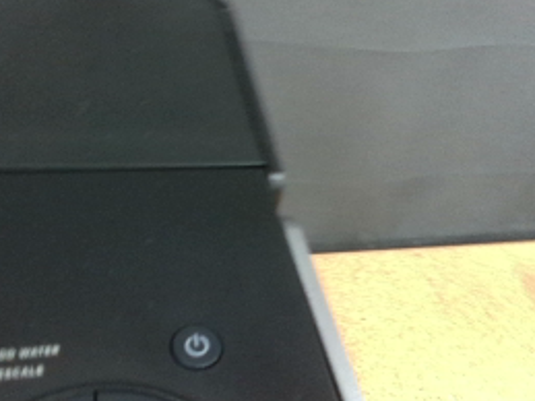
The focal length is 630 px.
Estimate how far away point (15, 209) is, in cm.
17.6
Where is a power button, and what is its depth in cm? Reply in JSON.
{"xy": [197, 346], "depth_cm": 14.9}
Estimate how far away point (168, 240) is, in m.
0.17
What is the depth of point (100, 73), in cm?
23.1
